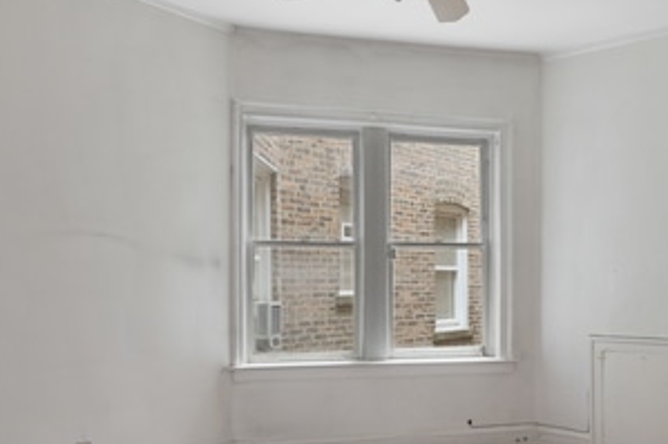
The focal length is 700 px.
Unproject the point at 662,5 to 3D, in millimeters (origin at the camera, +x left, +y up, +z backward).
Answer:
(-1766, 1155, -3742)

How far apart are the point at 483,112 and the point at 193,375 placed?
8.01ft

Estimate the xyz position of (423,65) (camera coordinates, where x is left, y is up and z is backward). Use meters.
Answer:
(-0.58, 0.98, -4.56)

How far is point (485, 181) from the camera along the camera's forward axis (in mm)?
4682

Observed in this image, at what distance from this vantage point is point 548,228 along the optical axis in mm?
4552

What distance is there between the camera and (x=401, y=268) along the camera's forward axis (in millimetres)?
4524

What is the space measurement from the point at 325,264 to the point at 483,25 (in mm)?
1714

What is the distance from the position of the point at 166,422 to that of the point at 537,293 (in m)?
2.45

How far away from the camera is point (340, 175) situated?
456 cm

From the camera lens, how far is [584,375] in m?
4.27

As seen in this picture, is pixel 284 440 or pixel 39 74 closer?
pixel 39 74

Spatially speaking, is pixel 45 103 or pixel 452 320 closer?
pixel 45 103

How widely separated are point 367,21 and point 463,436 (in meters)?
2.61

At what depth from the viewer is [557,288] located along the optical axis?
446cm

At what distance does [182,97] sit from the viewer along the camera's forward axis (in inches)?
163

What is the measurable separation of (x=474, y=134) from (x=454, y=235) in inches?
26.5

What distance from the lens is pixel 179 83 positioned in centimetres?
413

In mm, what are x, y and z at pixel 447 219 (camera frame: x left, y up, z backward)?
(-768, 9, -4647)

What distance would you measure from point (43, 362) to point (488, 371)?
260 centimetres

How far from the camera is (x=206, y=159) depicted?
423 centimetres

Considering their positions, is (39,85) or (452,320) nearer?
(39,85)
